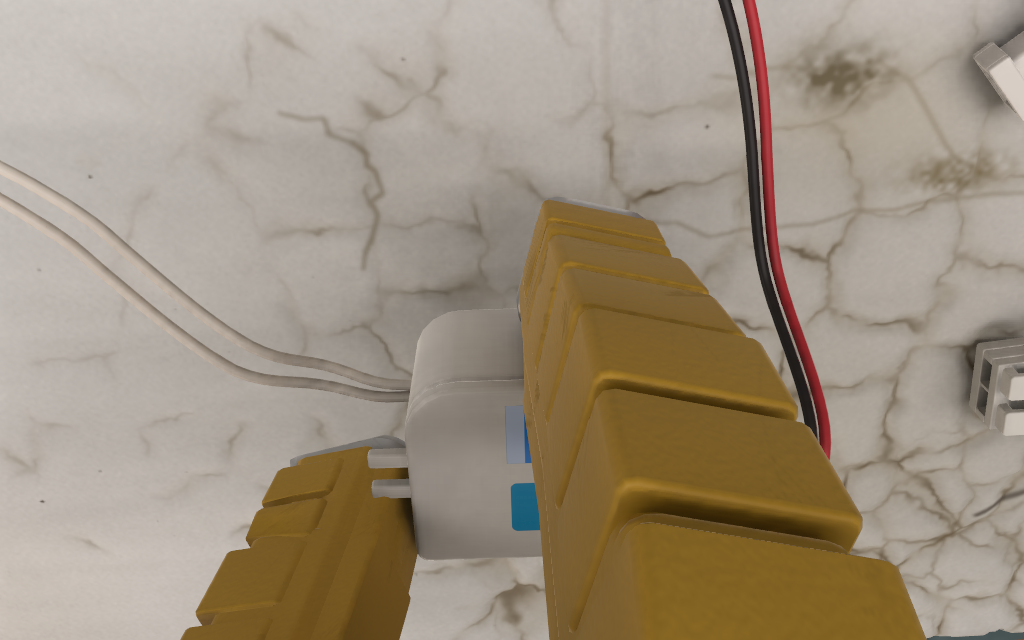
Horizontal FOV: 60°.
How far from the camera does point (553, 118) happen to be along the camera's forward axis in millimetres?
169

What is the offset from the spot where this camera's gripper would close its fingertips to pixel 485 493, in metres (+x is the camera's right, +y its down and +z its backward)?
(-0.007, 0.005, 0.012)

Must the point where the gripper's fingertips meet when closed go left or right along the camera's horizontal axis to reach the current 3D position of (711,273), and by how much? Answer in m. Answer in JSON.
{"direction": "right", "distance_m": 0.039}

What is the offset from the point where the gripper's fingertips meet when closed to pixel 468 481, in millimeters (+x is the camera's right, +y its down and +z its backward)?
(-9, 3, 13)

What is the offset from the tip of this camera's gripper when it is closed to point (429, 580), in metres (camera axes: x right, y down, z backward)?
(-0.024, 0.047, -0.086)

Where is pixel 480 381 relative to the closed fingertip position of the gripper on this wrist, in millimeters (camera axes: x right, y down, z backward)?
(-7, -12, 18)

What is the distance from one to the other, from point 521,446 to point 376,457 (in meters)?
0.021

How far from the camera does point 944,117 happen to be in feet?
0.560

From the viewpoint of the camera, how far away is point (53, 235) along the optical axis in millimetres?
119

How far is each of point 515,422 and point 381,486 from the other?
23 millimetres

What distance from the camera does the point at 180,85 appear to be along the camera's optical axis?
164 millimetres

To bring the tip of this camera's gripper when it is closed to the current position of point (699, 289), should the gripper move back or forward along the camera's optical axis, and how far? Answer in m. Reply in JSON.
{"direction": "back", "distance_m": 0.044}

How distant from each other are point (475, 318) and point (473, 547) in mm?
35

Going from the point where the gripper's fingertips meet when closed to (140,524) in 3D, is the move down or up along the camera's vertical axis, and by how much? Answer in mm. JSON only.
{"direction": "down", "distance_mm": 30}

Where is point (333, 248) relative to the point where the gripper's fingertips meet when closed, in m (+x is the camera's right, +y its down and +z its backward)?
(-0.040, -0.035, -0.041)

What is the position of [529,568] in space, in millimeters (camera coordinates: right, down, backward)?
(4, 63, -224)

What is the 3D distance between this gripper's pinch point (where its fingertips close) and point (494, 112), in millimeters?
67

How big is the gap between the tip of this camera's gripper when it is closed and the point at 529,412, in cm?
3.6

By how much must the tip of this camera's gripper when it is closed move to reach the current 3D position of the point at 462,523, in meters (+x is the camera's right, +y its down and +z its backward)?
(-0.010, 0.010, 0.009)

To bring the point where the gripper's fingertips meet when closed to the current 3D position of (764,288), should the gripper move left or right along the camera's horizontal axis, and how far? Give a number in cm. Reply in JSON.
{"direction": "right", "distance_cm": 3.7}
